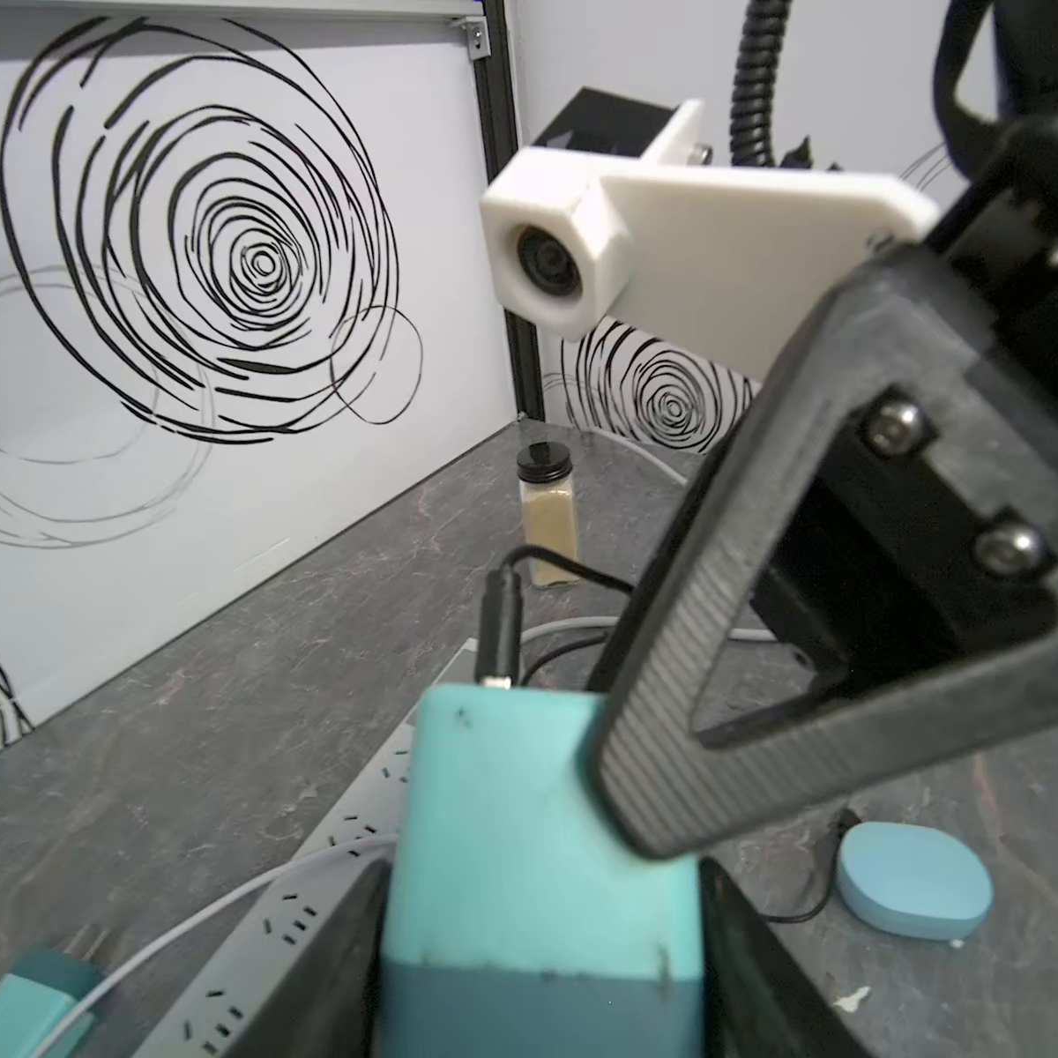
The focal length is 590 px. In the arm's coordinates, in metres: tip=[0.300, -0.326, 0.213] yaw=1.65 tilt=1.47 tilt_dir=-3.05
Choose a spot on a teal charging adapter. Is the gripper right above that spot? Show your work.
Teal charging adapter: at (524, 804)
Going straight down, the gripper lands at: (539, 870)
Error right in the image ≈ 0.001 m
Error up in the image ≈ -0.006 m (measured in the arm's xy plane; from this camera angle, the point appears above the landing spot)
Image right, in the arm's axes = (cos(yaw), sin(yaw)) = (cos(1.65), sin(1.65)) = (-0.079, 0.997)
Image up, in the arm's axes = (-sin(yaw), cos(yaw)) = (-0.997, -0.079)
Move = error right · image right + error up · image up = 0.001 · (-0.079, 0.997) + (-0.006) · (-0.997, -0.079) = (0.006, 0.001) m
Target = tip + move = (0.300, -0.326) + (0.006, 0.001) = (0.306, -0.325) m
Distance to move = √(0.006² + 0.001²) = 0.006 m
Lined up (within 0.02 m)? 0.006 < 0.02, so yes
